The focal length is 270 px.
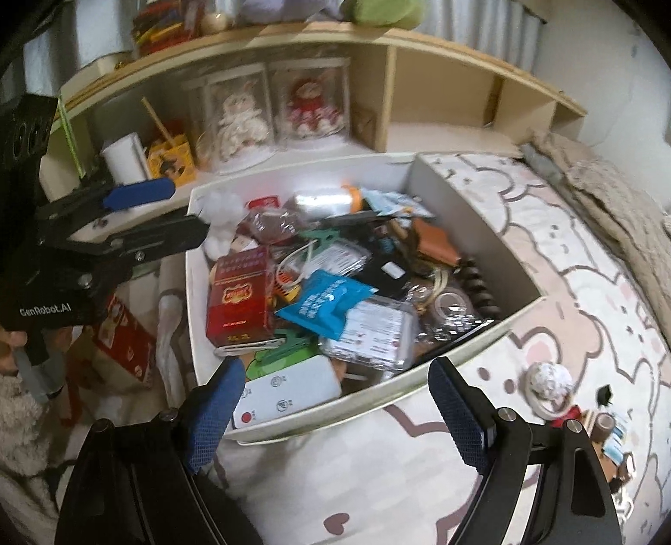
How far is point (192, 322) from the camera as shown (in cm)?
17.1

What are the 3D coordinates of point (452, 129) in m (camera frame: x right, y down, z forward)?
(0.383, -0.482, 0.731)

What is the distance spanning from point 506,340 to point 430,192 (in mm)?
232

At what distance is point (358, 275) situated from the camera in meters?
0.26

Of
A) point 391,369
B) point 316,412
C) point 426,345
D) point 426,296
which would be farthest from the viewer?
point 426,296

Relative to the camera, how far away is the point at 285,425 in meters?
0.15

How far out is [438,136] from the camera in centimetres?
65.3

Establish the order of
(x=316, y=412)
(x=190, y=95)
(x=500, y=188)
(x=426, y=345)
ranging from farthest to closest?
(x=500, y=188), (x=190, y=95), (x=426, y=345), (x=316, y=412)

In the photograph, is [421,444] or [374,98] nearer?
[421,444]

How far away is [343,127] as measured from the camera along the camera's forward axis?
546mm

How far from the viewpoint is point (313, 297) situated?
0.701 feet

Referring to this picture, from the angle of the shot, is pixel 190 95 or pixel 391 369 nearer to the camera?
pixel 391 369

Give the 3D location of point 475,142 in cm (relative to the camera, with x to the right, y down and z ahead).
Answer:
(42.7, -40.9, 67.0)

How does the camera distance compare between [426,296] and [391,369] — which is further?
[426,296]

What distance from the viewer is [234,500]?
17.5cm

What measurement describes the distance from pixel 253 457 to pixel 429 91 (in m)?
0.99

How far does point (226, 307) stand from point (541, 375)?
354mm

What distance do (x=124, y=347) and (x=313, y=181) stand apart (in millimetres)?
457

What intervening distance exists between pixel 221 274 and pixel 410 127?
0.70 meters

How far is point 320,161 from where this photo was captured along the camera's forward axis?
30.9cm

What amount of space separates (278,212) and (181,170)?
33.2 centimetres

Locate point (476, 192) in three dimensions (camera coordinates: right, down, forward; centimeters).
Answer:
(30.8, -18.1, 50.9)

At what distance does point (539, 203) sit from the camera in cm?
52.1
